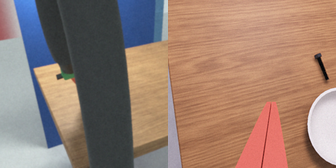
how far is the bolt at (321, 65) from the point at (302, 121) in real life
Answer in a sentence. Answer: The distance separating the point at (302, 121) and the bolt at (321, 65) is roughly 7.6 centimeters.
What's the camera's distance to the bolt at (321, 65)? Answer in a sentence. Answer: The range from the camera to the bolt at (321, 65) is 19.6 centimeters.
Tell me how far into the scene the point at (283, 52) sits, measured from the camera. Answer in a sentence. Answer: Seen from the camera, the point at (283, 52) lies at a depth of 20.5 centimeters.
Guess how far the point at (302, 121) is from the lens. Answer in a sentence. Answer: The point at (302, 121) lies at roughly 19.2 centimeters from the camera.
